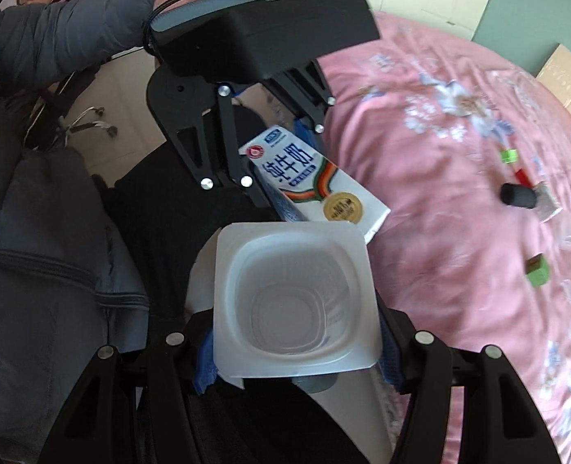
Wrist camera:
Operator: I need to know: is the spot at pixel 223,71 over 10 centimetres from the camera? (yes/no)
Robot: No
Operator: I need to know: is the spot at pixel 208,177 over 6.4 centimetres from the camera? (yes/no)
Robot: Yes
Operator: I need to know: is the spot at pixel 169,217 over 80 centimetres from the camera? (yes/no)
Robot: No
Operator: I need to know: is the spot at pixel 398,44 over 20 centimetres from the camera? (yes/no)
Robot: Yes
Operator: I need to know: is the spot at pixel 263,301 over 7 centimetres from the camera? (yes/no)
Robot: Yes
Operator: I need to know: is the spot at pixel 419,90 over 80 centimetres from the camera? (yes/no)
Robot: No
